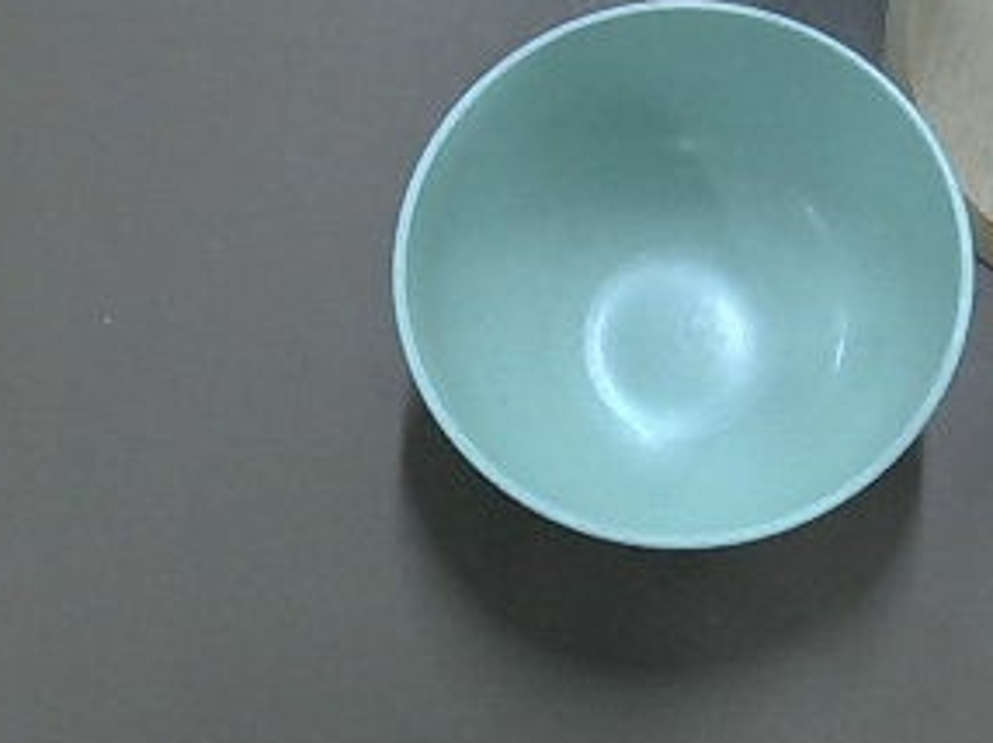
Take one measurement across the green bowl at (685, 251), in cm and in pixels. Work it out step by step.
Physical size: about 13.3 cm
Edges: (394, 274), (970, 274)
Size in the image = 970 - 394 = 576 px
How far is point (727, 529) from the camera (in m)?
0.36
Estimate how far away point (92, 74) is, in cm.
44.4
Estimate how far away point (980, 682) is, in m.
0.41
